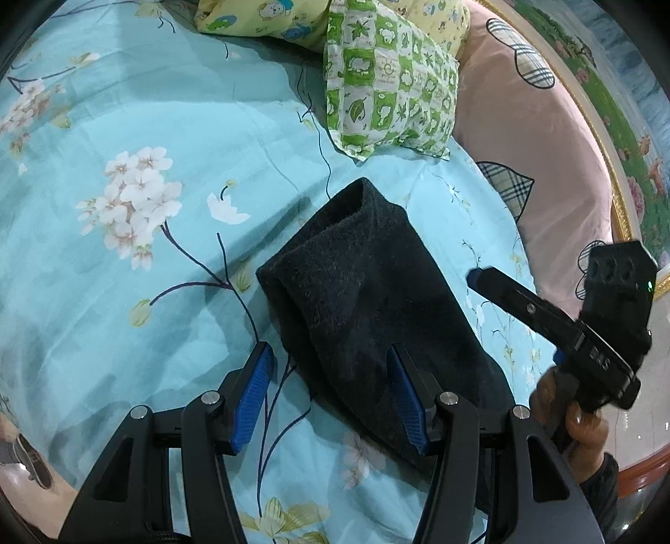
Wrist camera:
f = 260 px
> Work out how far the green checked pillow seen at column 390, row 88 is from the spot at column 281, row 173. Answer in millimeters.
roughly 171 millimeters
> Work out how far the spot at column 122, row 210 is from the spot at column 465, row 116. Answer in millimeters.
roughly 617 millimeters
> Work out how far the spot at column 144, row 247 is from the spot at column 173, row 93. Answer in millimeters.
roughly 122 millimeters
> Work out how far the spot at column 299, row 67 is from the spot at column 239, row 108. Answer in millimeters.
roughly 136 millimeters
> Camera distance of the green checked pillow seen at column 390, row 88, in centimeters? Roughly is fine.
21 centimeters from the camera.
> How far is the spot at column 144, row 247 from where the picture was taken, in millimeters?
Estimated at 95 millimeters.
